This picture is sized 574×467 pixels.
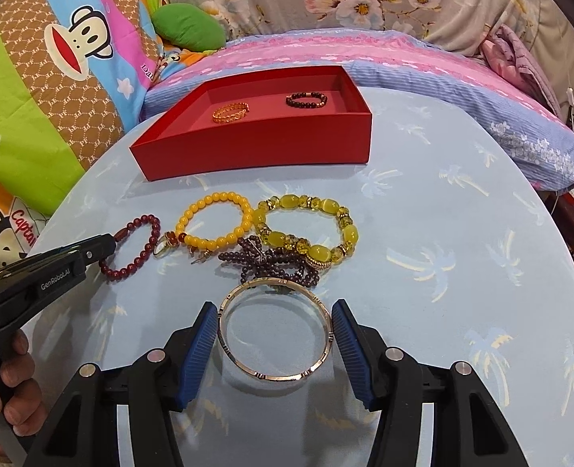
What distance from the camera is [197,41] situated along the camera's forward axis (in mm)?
693

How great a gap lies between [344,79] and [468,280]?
12.28 inches

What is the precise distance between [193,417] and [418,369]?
113 millimetres

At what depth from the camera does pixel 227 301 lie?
5.49 inches

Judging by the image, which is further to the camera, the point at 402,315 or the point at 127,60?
the point at 127,60

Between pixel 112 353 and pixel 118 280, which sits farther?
pixel 118 280

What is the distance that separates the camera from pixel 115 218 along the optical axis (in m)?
0.217

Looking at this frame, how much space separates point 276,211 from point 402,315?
11.6 cm

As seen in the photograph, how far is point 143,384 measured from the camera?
55mm

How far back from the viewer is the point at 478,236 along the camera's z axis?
0.490 feet

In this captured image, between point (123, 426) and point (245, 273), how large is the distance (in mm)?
132

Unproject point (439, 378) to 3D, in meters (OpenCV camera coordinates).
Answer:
(0.056, 0.051, 0.065)

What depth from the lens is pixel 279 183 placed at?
0.210 m

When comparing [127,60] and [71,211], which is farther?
[127,60]

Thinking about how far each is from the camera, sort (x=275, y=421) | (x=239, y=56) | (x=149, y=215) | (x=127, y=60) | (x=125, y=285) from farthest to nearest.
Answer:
(x=239, y=56), (x=127, y=60), (x=149, y=215), (x=125, y=285), (x=275, y=421)

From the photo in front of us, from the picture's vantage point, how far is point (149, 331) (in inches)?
5.32

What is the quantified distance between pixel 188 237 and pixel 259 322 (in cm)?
8.4

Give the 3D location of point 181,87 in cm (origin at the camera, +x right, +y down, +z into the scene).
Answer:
(-23.2, -33.4, 45.2)

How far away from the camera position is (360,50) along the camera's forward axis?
0.529 metres

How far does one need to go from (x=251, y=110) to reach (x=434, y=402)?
388 mm

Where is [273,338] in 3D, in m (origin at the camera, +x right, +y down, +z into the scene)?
(-0.007, 0.057, 0.127)

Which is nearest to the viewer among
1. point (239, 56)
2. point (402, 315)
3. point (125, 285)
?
point (402, 315)

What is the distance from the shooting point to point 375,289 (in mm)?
137
